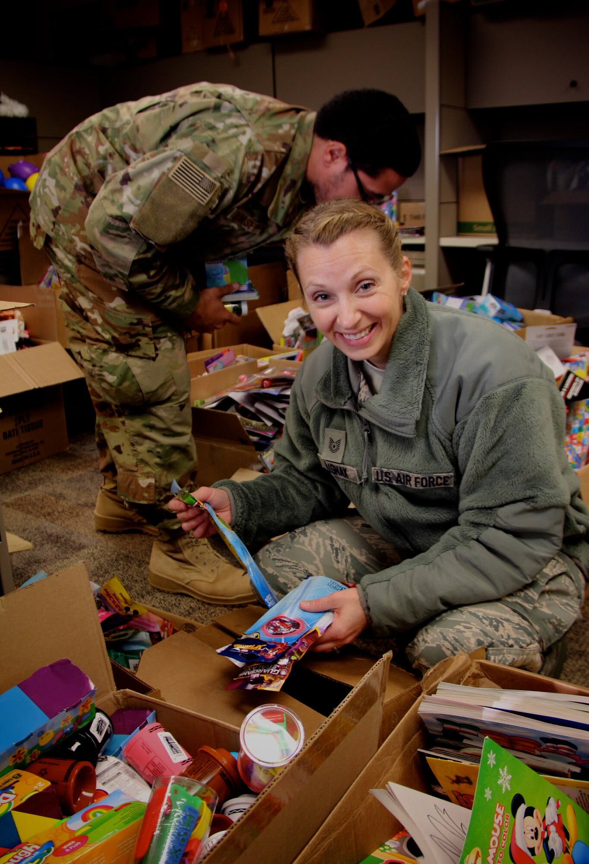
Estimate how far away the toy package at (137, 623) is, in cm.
145.7
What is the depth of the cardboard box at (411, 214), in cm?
362.3
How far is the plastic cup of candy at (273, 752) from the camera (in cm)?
91.9
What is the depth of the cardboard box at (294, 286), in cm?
359.4
